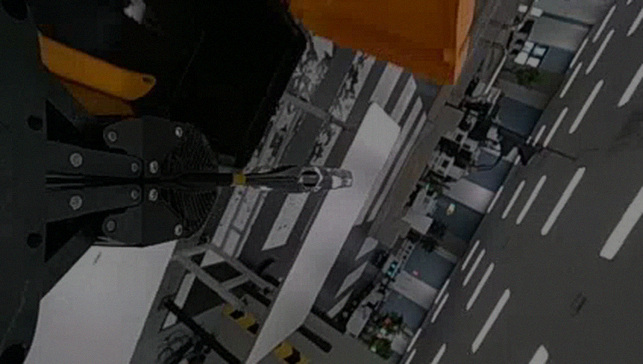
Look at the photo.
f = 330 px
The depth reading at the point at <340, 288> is 732 centimeters.
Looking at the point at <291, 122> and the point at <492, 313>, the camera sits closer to the point at <291, 122>.
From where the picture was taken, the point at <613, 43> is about 825 centimeters away.
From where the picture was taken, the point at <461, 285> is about 1037 centimeters away.
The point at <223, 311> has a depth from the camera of 268 centimeters.
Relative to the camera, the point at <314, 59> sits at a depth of 208 centimeters.
